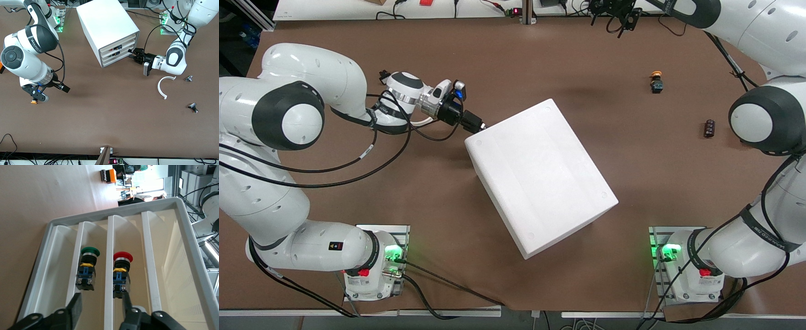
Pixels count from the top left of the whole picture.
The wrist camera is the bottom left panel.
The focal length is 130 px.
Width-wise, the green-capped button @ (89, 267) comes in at three centimetres.
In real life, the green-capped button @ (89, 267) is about eight centimetres long.
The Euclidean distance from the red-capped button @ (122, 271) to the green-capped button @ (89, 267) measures six centimetres.
